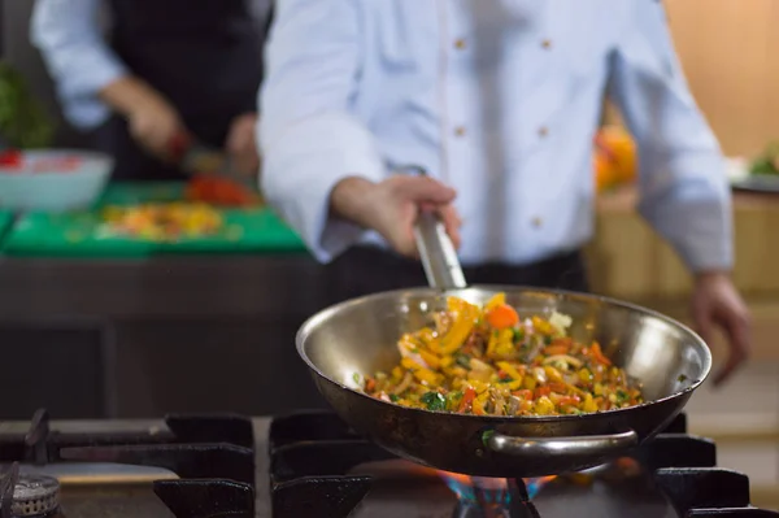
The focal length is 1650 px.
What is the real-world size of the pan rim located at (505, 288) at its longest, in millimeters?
Approximately 319 mm.
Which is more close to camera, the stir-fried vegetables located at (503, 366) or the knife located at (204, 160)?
Pretty sure it's the stir-fried vegetables.
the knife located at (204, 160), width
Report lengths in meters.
My estimate is 0.047 m.
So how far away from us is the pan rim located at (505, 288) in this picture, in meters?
Estimated at 1.361 m.
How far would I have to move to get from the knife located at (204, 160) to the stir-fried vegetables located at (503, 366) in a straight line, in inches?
Close to 53.6 in.
